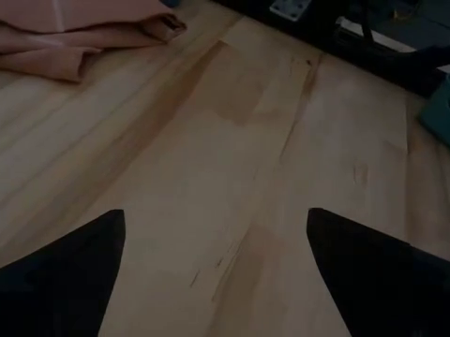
### Quick one: lateral offset from the jaws to the teal bin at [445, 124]? Round it.
Right 31 cm

### After a 65 cm push forward along its pointing axis, is the end effector still shy of the teal bin? Yes or no?
No

